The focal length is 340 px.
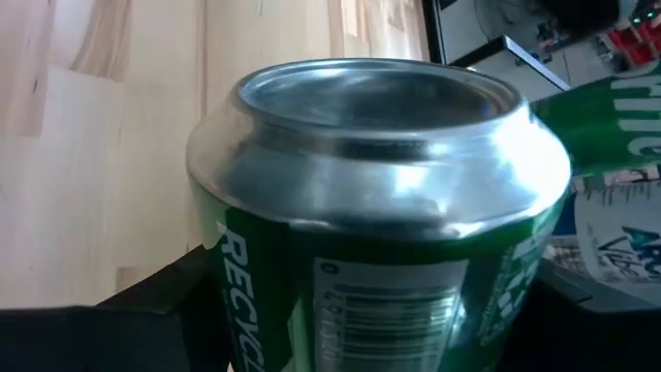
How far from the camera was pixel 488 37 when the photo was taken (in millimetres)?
2827

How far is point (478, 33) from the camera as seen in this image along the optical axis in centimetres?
273.5

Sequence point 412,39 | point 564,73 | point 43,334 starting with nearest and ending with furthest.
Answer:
point 43,334 < point 412,39 < point 564,73

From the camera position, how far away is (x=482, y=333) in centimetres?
6.2

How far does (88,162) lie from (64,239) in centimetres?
4.9

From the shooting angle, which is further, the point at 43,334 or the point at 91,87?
the point at 91,87

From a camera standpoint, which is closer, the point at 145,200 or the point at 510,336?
the point at 510,336

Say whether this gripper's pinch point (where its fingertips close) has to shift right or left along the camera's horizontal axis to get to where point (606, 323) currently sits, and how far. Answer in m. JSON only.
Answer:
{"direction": "right", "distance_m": 0.034}

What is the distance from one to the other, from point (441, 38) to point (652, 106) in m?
0.368

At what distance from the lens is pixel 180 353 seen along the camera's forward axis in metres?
0.061

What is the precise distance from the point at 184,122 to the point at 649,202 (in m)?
0.307

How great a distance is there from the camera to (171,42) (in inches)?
10.45

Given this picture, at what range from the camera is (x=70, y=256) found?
0.655ft

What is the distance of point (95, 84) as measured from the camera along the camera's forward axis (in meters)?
0.226

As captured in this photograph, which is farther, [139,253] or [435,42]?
[435,42]

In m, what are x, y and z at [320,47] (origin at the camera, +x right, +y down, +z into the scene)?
(-0.009, -0.152, 0.374)

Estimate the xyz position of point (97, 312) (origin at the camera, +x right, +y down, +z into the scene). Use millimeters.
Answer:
(-29, 16, 41)

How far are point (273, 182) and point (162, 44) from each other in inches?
10.61

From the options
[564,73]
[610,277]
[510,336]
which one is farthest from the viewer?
[564,73]

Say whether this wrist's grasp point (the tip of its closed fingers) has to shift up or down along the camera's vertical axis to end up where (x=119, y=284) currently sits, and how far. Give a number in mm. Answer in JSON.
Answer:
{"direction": "down", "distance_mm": 47}

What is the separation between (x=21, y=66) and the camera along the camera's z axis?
0.202 m

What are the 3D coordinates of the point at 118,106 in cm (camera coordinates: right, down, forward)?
(-14.7, -5.3, 23.2)

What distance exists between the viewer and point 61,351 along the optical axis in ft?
0.120

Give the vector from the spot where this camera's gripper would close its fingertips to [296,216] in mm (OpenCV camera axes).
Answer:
(-15, -14, -64)

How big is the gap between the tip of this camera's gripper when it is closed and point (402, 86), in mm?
52

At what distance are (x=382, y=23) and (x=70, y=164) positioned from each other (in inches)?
15.92

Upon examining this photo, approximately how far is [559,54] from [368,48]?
419.8 centimetres
